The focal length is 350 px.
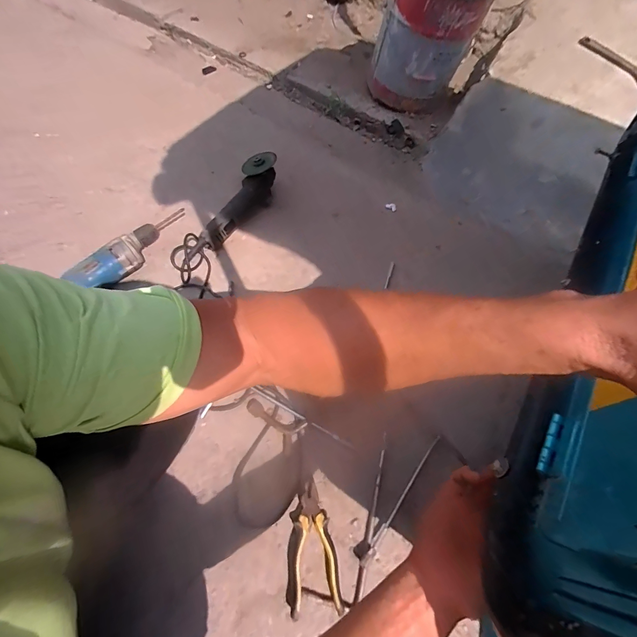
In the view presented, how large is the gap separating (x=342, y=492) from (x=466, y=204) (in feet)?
2.63

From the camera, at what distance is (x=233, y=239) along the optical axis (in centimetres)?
88.4

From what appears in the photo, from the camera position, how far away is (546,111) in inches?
43.99

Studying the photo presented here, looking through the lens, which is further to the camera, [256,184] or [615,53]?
[615,53]

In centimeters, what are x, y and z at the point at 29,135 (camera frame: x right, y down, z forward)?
(-91.7, -58.0, 103.7)

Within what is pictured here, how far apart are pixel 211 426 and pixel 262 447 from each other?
0.11 meters

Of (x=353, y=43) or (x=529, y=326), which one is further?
(x=353, y=43)

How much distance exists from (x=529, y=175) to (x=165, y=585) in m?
1.23

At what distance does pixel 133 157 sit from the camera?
1.02m

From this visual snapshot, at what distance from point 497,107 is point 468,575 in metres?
1.27

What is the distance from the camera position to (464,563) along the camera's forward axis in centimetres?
34.2

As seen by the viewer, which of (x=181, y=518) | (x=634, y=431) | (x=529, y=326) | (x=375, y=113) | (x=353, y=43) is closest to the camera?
(x=529, y=326)

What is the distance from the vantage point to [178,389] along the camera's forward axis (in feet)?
0.76

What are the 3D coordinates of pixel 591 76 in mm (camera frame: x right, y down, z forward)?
(849, -760, 1104)

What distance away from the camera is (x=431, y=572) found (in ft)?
1.15

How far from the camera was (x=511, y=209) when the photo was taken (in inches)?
39.10

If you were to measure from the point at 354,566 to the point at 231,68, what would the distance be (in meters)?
1.59

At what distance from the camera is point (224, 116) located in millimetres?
1119

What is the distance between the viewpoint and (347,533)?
24.86 inches

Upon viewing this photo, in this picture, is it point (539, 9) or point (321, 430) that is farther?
point (539, 9)

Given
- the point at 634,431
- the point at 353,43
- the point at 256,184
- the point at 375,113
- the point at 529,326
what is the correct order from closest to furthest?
the point at 529,326 → the point at 634,431 → the point at 256,184 → the point at 375,113 → the point at 353,43

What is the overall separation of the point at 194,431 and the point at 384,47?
123.3 centimetres

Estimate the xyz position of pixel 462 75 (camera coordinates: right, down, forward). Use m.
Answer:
(0.563, -0.958, 1.362)
